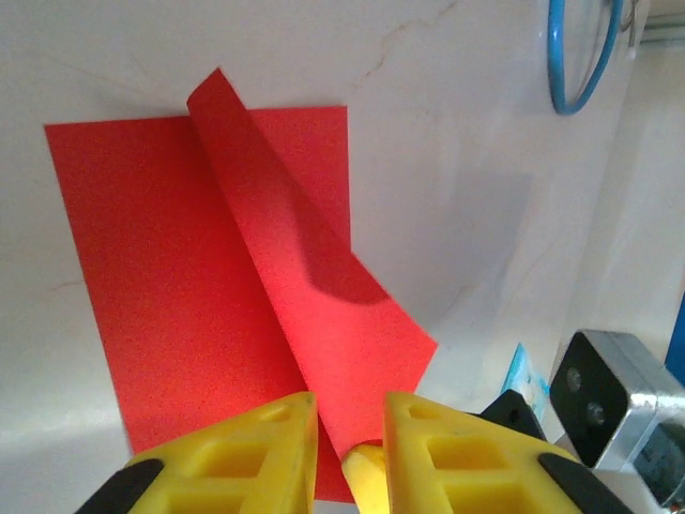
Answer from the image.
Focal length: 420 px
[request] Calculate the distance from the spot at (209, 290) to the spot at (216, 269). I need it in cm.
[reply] 0.7 cm
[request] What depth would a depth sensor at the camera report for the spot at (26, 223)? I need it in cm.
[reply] 8.9 cm
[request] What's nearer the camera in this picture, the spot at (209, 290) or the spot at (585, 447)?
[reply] the spot at (209, 290)
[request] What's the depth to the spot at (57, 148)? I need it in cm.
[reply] 9.0 cm
